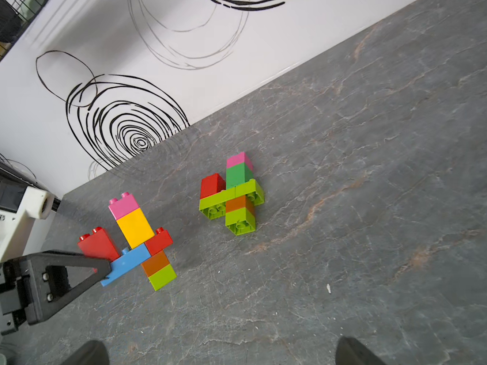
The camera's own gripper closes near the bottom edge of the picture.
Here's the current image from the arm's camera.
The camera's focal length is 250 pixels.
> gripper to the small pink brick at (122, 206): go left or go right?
For the small pink brick at (122, 206), it's left.
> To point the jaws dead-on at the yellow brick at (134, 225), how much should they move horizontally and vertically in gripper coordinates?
Aligning the claw with the yellow brick at (134, 225) in the end effector's frame takes 11 cm to the left and 6 cm down.
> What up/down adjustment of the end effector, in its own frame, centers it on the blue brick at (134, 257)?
The gripper's vertical error to the blue brick at (134, 257), expressed in its own frame, is 9 cm down.
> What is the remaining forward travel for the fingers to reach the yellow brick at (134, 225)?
Roughly 20 cm.
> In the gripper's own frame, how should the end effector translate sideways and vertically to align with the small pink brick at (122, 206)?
It's 13 cm to the left and 4 cm down.
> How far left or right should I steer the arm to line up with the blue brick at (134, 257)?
It comes to 11 cm to the left.
